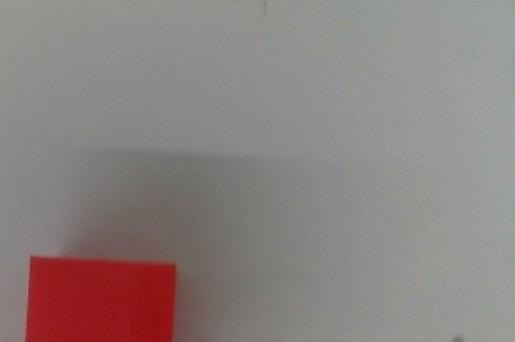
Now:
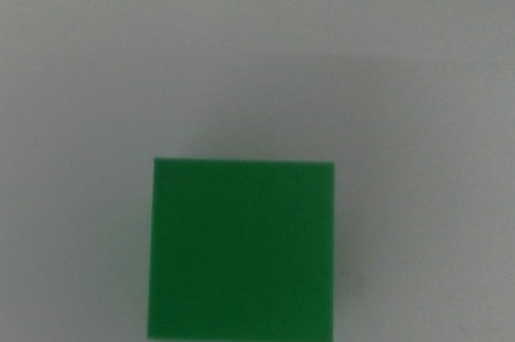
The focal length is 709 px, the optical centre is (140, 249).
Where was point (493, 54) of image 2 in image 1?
out of view
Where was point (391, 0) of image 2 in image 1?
out of view
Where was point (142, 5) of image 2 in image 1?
out of view
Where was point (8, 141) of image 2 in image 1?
out of view
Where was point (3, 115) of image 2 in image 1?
out of view
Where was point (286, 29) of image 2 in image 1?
out of view
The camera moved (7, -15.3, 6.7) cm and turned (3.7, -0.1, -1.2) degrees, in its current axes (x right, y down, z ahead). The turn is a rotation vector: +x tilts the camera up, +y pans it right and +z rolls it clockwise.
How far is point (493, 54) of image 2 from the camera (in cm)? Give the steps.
Match in image 1: out of view, so can't triangulate
Estimated depth: about 24.3 cm
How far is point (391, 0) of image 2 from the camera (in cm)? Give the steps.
Match in image 1: out of view, so can't triangulate
Estimated depth: about 24.6 cm
